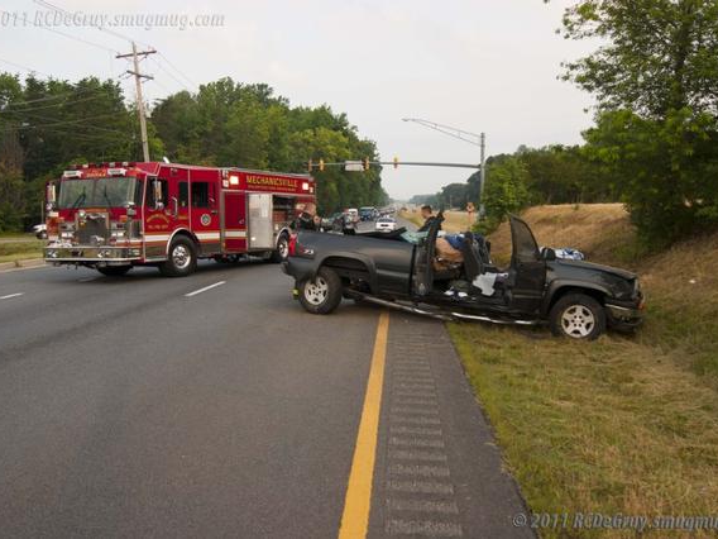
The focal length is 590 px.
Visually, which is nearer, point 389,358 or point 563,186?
point 389,358

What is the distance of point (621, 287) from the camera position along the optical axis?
762 centimetres

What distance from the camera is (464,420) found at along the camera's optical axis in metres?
4.64

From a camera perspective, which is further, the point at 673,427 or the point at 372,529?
the point at 673,427

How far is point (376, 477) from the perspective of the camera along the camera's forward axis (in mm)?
3628

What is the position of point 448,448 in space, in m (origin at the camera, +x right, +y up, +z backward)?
(0.62, -1.25, -4.08)

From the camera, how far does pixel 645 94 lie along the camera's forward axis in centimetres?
1186

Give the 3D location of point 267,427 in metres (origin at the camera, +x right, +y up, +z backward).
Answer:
(-0.70, -1.20, -4.48)

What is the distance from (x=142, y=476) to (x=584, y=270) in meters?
6.15

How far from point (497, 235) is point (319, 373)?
87.3 feet

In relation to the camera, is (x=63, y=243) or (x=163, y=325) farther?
(x=63, y=243)

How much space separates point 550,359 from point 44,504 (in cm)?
521

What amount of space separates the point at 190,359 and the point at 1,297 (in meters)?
6.84

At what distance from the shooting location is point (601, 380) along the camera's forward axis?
593 cm

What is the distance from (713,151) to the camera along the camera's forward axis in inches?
443

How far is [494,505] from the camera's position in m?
3.29

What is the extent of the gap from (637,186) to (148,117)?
205ft

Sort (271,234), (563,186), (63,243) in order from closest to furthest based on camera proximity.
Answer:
(63,243), (271,234), (563,186)

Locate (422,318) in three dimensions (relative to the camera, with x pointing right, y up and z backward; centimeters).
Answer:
(103, -78, -937)

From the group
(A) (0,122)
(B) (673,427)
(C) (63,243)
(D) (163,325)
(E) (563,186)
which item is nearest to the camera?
(B) (673,427)

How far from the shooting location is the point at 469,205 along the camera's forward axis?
24703 millimetres

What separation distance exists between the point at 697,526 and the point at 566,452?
101cm

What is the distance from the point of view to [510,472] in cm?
369
